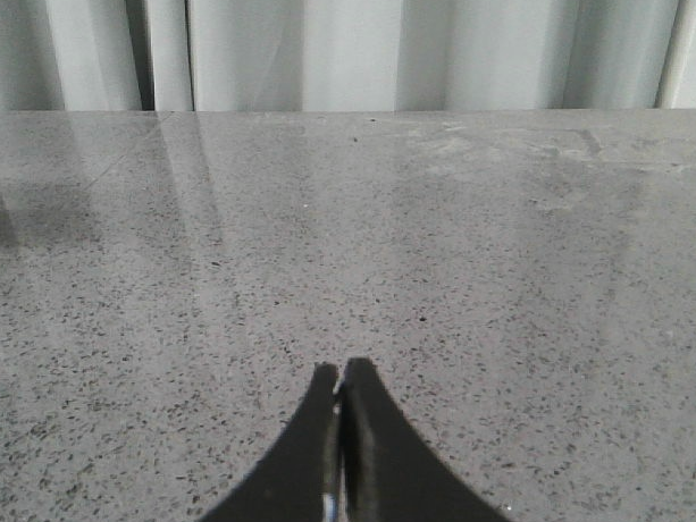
Q: What distance is the point at (195, 125) from the camera at, in metres? Round it.
A: About 0.60 m.
Q: Find the distance between the point at (211, 216) and the camera. Report lengths in metres. Round it.
A: About 0.39 m.
Q: So how far away from us is the point at (589, 24) in this picture, in metres? Round it.
A: About 0.63 m.
Q: distance camera the point at (474, 45)
Report lengths in metres. Round it.
A: About 0.62 m.
Q: dist the point at (589, 24) to the point at (388, 224), in metres? Round it.
A: About 0.42 m.
